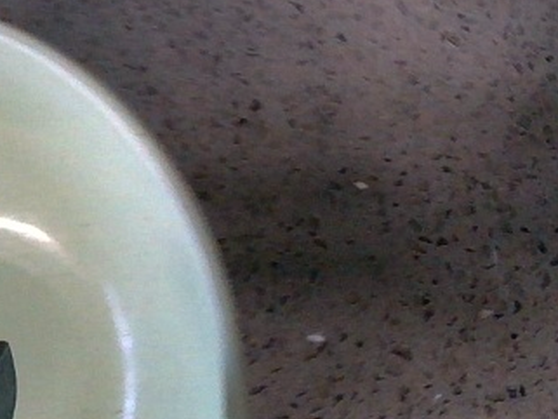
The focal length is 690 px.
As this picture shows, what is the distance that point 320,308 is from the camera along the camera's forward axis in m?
0.149

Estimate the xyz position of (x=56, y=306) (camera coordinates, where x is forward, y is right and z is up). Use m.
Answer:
(0.146, -0.048, -0.021)

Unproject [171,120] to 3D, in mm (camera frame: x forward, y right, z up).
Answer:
(155, -24, 20)

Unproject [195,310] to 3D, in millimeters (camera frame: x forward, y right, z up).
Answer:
(93, -11, -14)

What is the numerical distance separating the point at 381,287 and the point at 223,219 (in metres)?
0.037

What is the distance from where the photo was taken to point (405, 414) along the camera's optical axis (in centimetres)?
14.5

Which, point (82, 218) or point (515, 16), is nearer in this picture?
point (82, 218)

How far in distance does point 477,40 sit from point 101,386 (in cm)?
11.1

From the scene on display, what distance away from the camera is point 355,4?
0.519 feet

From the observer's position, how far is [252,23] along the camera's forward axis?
0.518ft

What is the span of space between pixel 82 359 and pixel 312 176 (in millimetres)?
63

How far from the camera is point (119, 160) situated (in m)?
0.101

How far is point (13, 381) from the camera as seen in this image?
9.9 cm

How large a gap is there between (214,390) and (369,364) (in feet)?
0.209

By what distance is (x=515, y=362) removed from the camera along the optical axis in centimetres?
14.6

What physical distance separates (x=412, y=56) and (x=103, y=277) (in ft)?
0.274

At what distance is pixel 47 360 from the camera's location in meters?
0.145

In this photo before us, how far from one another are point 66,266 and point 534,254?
0.326 feet

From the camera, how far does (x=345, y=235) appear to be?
0.151m
